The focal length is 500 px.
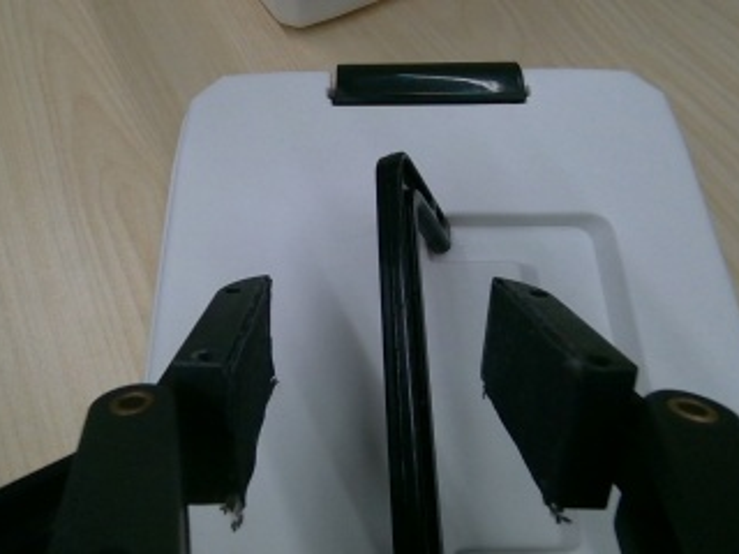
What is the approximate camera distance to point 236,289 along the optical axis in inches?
3.84

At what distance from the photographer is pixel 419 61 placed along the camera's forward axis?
0.222 meters

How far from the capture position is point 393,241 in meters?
0.096

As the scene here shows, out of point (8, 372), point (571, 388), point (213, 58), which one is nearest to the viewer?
point (571, 388)

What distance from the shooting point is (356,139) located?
17.2 cm

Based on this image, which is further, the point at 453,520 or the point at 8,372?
the point at 8,372

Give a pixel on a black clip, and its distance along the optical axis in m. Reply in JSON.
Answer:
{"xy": [428, 81], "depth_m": 0.176}

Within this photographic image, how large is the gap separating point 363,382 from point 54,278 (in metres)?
0.123

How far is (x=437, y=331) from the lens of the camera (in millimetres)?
152

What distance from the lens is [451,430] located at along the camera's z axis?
0.444 feet

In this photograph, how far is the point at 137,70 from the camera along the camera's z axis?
0.697ft

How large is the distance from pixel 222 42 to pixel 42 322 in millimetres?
141

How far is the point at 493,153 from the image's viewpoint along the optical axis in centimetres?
17.3

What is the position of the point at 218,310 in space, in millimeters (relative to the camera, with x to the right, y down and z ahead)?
(-27, 6, 87)

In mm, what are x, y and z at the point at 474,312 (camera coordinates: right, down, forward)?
(32, 11, 157)

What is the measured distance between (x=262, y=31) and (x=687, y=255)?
190 mm

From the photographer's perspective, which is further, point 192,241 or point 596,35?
point 596,35

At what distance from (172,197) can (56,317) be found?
0.063m
